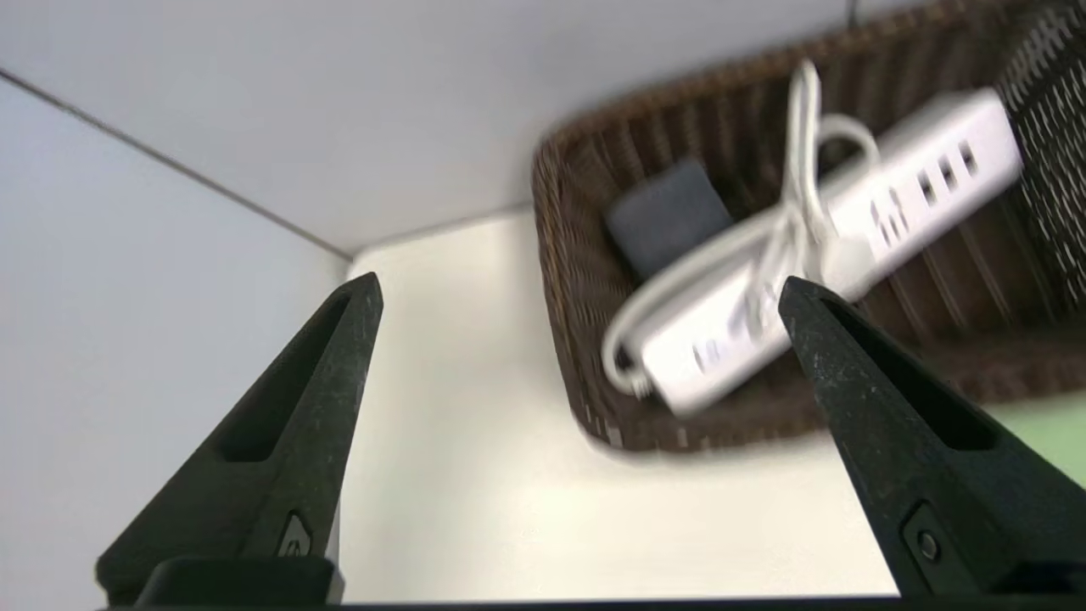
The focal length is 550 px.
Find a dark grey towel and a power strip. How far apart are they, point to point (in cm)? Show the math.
Dark grey towel: pixel (665, 212), depth ≈ 32.0 cm
Power strip: pixel (848, 246), depth ≈ 28.1 cm
Gap across the image ≈ 9.0 cm
Depth gap = 32.0 − 28.1 = 3.9 cm
Total distance = √(gap across the image² + depth gap²) = √(9.0² + 3.9²) = 9.8 cm
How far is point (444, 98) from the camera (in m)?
0.317
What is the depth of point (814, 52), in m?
0.284
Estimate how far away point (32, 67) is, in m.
0.268
